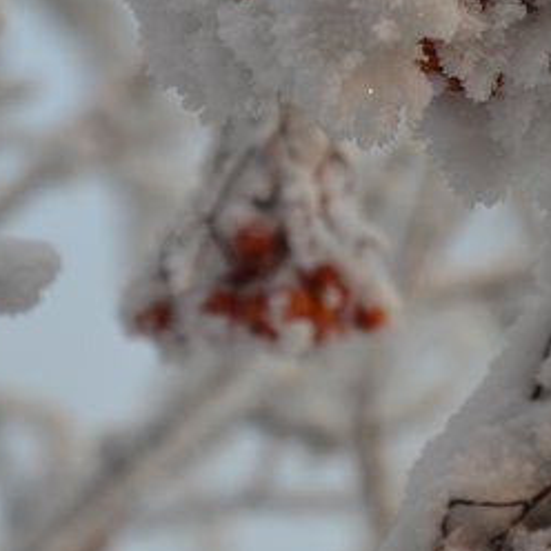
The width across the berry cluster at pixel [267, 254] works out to 7.5cm.
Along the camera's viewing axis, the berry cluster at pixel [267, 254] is 79.7cm out.
